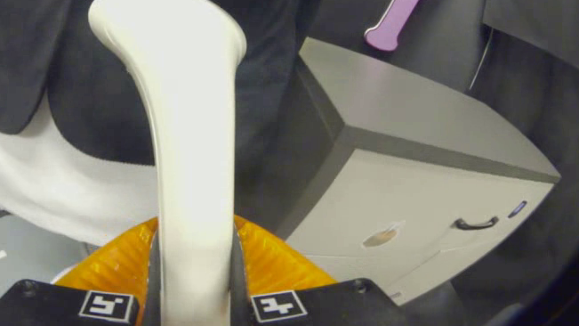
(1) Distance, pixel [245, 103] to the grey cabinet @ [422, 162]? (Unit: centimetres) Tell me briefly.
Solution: Between pixel [245, 103] and the grey cabinet @ [422, 162], the distance is 15cm.
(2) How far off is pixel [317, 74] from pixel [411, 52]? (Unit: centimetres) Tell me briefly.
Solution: From pixel [411, 52] to pixel [317, 74] it is 73cm.
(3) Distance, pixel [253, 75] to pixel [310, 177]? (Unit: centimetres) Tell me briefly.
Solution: As the crow flies, pixel [253, 75] to pixel [310, 177] is 10cm.
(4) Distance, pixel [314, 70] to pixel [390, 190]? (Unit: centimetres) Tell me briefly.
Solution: In the real scene, pixel [314, 70] and pixel [390, 190] are separated by 13cm, point to point.
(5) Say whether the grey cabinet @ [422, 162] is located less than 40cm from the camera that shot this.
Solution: yes
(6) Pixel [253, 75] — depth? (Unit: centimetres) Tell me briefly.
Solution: From where the picture was taken, pixel [253, 75] is about 22cm away.
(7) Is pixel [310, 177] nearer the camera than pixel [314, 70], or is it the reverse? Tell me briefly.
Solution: Of pixel [310, 177] and pixel [314, 70], the lower depth value goes to pixel [310, 177].
